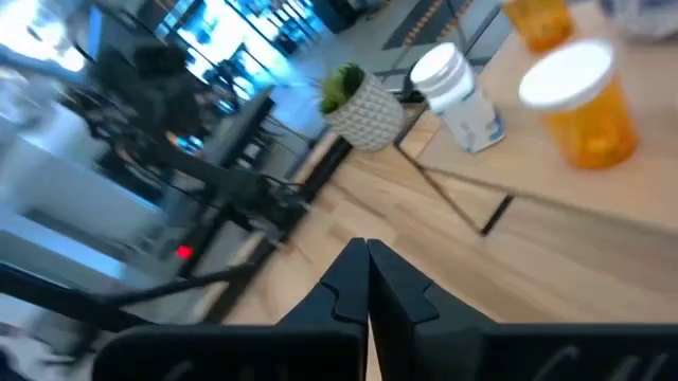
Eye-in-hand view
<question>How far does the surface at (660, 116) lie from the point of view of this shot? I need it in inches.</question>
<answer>Roughly 8.0in.</answer>
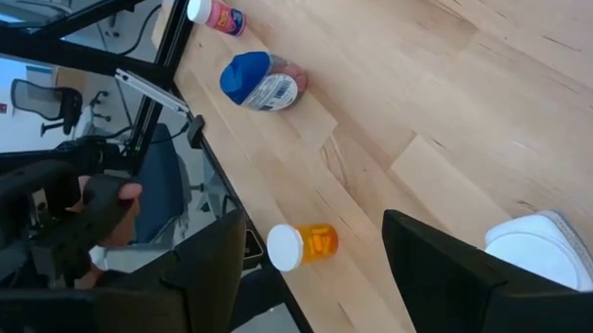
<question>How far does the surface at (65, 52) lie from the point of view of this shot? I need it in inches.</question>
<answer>Roughly 20.5in.</answer>
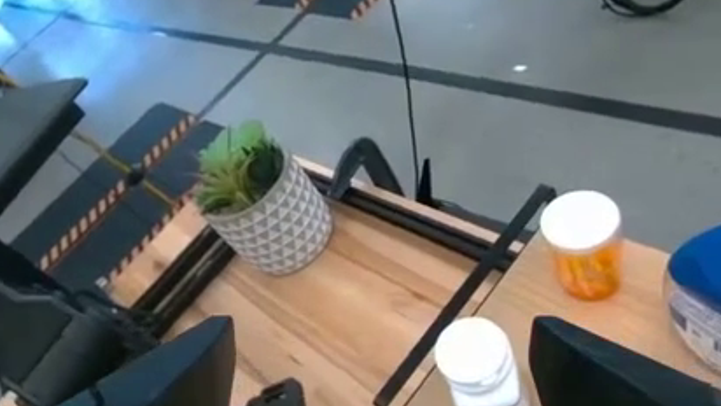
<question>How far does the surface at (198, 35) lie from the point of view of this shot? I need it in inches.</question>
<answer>Roughly 148.4in.</answer>
